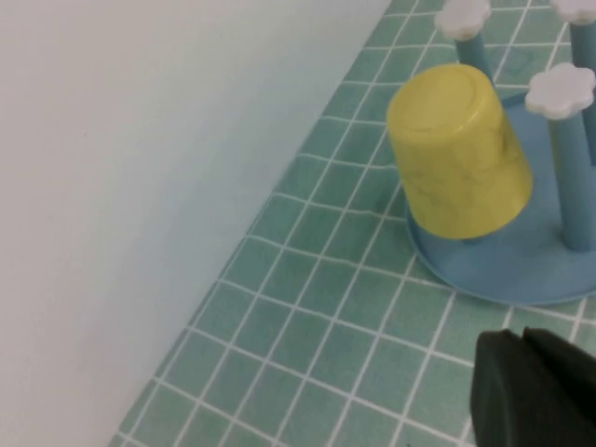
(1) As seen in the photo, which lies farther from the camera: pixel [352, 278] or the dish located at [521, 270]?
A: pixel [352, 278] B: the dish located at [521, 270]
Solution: A
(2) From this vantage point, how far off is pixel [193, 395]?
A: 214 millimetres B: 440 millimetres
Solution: B
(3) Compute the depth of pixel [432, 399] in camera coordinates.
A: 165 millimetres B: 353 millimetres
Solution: B
